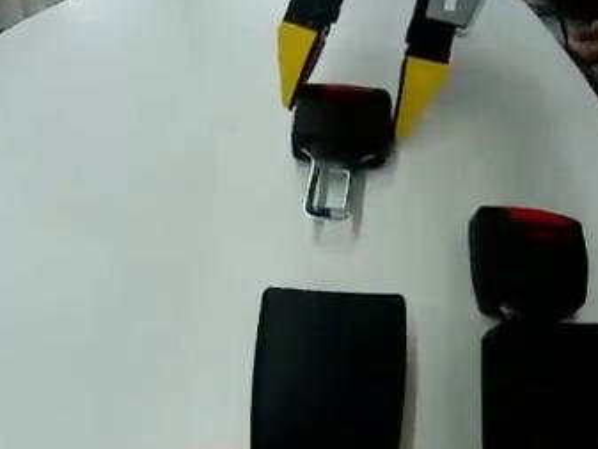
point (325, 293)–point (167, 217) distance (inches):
4
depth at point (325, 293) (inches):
5
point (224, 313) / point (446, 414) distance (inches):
4
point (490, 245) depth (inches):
6
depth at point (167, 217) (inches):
7
